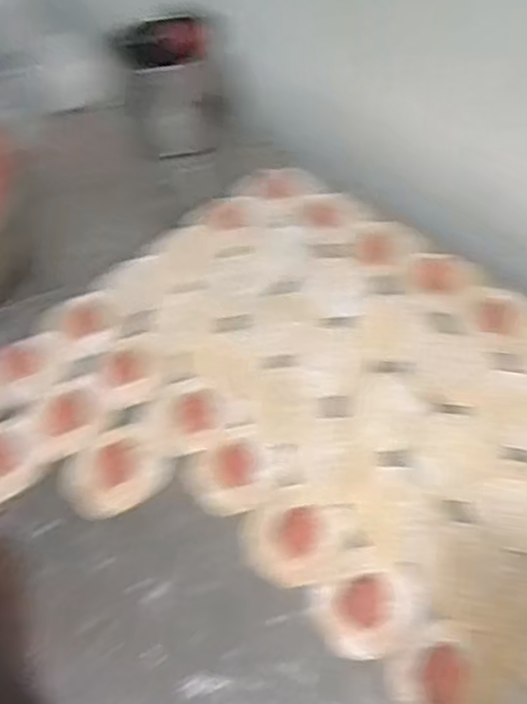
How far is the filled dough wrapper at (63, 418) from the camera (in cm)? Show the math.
Edges: (38, 441), (99, 389)
Actual size ≈ 7.6 cm
Apparent size = √((99 − 38)² + (441 − 389)²) = 80 px
Focal length ≈ 720 px
Depth = focal length × actual size / apparent size = 720 × 7.6 / 80 = 68.4 cm
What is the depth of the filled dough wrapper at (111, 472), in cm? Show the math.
Edges: (74, 508), (159, 444)
Actual size ≈ 9.5 cm
Apparent size = √((159 − 74)² + (508 − 444)²) = 106 px
Depth = focal length × actual size / apparent size = 720 × 9.5 / 106 = 64.5 cm
